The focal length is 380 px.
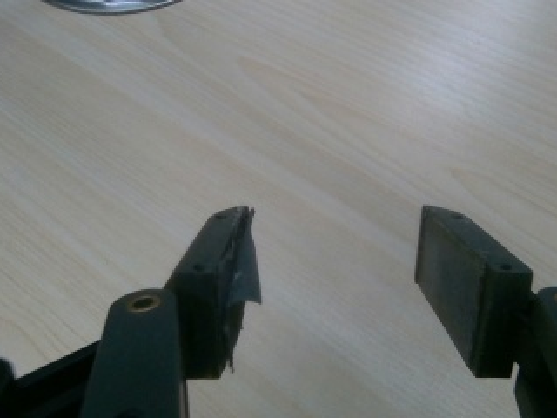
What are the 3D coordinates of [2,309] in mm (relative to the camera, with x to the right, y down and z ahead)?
(-119, 43, 170)

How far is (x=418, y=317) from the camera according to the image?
164 mm

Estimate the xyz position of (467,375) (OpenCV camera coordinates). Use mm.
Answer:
(79, 69, 152)

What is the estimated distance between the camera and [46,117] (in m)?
0.23

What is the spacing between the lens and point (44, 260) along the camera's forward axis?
0.594 ft

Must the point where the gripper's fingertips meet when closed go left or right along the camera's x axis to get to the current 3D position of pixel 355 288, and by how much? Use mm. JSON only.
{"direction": "right", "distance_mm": 20}

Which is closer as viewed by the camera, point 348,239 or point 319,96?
point 348,239

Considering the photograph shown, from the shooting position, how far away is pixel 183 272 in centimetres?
7.1

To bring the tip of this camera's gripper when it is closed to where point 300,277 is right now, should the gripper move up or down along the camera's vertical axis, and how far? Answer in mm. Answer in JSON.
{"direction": "down", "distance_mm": 25}

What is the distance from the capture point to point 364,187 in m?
0.20

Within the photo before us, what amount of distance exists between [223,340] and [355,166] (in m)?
0.15

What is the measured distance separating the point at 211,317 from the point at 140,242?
4.94 inches

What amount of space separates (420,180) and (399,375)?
0.10 m

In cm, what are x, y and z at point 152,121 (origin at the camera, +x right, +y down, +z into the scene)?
(-7.2, -5.1, 22.2)

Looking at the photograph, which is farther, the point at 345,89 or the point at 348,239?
the point at 345,89

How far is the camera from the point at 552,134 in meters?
0.21

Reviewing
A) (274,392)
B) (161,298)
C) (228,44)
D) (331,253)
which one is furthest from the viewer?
(228,44)

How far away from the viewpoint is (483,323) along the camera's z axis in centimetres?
7.0

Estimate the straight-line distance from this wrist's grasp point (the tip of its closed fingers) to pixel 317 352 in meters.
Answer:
0.07

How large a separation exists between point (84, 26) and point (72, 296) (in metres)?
0.19

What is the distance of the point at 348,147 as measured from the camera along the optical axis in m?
0.21

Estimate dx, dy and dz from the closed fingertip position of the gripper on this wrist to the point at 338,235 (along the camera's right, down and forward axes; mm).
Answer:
(14, 7, 73)

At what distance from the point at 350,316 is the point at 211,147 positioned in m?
0.12

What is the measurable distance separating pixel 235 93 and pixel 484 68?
165 millimetres

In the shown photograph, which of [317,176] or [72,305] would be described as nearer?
[72,305]

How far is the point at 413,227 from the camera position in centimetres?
18.6

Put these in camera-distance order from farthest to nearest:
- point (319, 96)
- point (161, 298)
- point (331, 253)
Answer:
point (319, 96) → point (331, 253) → point (161, 298)
